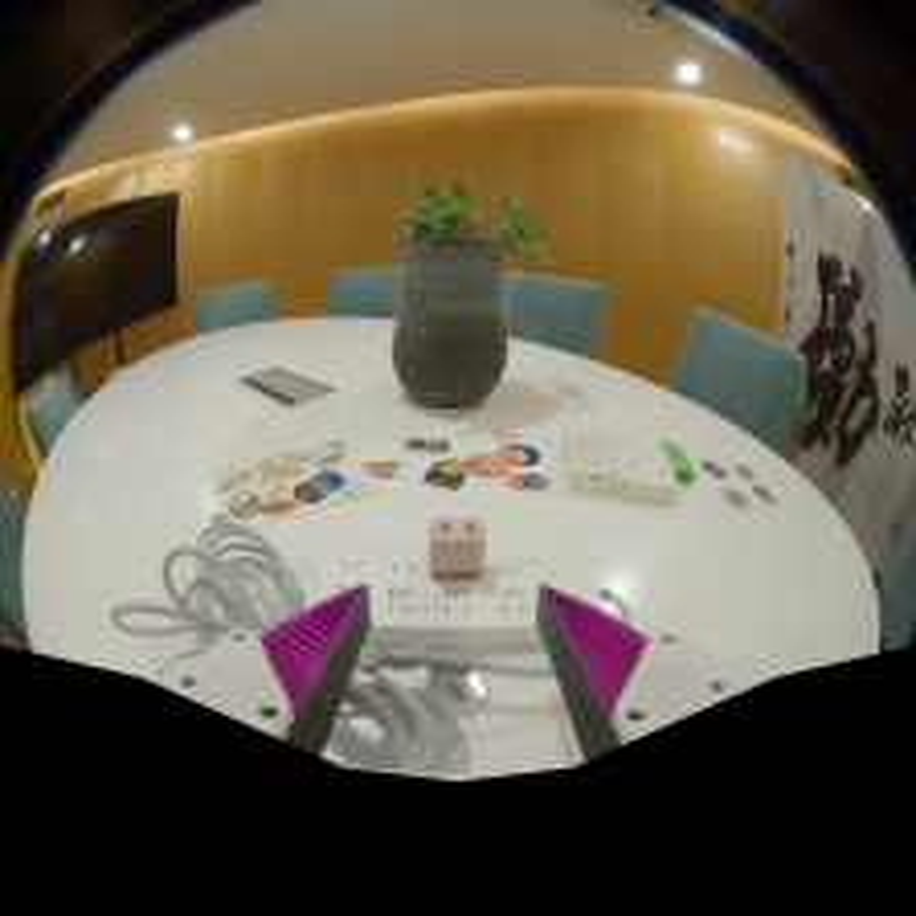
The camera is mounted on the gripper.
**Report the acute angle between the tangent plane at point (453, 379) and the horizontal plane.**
86°

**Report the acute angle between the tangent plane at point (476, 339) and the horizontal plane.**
77°

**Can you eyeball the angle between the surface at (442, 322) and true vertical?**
16°

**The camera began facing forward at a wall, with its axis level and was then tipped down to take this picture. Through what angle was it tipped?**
32°

